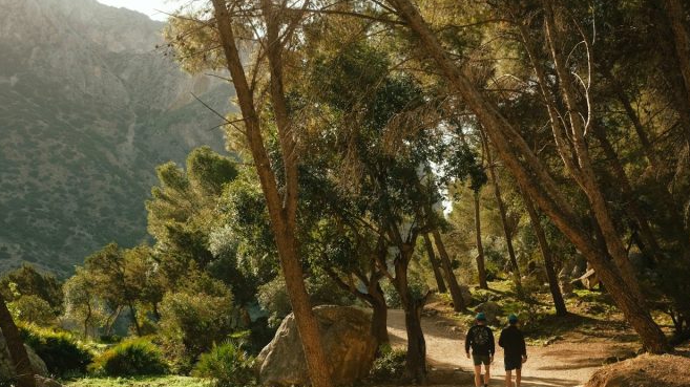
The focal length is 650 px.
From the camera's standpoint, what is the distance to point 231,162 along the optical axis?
132 ft

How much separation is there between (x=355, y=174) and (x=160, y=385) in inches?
388

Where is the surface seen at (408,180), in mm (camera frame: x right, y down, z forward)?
(1534, -301, 15947)

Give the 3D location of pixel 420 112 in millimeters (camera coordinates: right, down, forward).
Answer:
(1237, -1325, 10782)

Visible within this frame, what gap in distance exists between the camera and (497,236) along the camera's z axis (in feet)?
152

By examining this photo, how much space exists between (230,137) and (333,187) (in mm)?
4751

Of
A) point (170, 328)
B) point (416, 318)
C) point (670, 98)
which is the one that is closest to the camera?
point (670, 98)

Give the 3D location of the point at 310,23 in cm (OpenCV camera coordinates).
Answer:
(-69, -332, 1280)

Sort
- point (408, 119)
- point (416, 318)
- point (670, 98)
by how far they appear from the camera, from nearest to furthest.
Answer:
point (408, 119) → point (670, 98) → point (416, 318)

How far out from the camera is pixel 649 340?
32.0ft

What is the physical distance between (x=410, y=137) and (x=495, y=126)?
16.2ft

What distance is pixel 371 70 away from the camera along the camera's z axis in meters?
15.4

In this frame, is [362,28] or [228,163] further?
[228,163]

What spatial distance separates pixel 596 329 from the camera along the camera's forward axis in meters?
23.0

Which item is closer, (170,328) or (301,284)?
(301,284)

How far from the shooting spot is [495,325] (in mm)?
25915

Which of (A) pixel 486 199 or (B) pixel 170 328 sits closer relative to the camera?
(B) pixel 170 328

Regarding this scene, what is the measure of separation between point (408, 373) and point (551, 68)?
27.7 feet

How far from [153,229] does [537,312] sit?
26.6 m

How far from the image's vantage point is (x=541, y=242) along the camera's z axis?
24.9 meters

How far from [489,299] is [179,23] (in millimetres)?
22448

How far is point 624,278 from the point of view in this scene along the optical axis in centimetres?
1001

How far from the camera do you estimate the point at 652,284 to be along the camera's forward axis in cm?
1935
